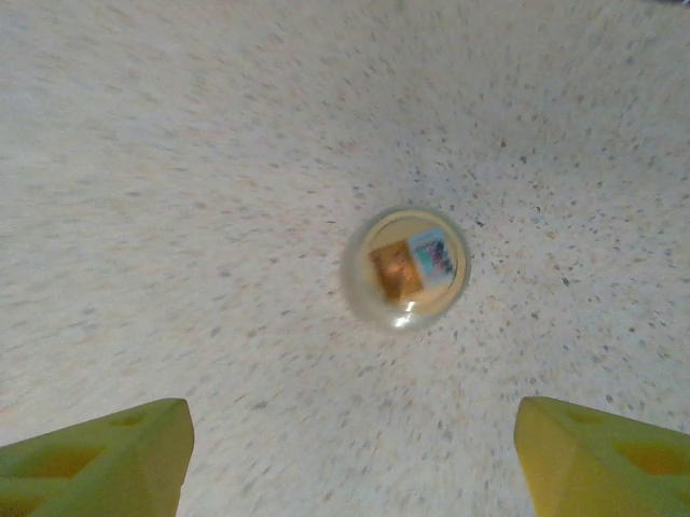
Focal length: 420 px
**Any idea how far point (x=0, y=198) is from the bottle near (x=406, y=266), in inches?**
That's roughly 9.3 inches.

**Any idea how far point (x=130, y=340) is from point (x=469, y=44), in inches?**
That's roughly 10.3 inches.

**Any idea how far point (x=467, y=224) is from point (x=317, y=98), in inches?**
That's roughly 4.5 inches.

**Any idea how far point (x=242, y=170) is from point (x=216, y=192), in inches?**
That's roughly 0.8 inches.

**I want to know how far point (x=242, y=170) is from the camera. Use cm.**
Close to 24.3 centimeters.

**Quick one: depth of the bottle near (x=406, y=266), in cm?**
The bottle near (x=406, y=266) sits about 23.5 centimeters away.

